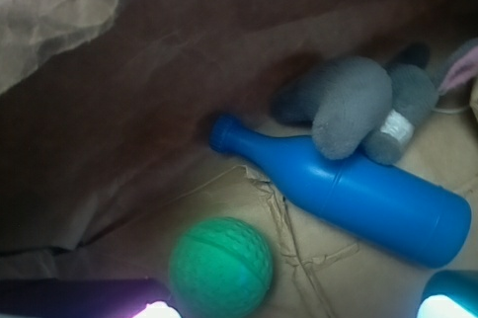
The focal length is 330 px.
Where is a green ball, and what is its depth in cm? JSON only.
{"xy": [221, 268], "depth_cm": 12.5}
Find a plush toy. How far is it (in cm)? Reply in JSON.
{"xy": [358, 102], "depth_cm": 11.6}
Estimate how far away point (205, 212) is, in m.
0.16
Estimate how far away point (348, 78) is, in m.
0.12
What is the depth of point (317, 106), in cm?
12.9
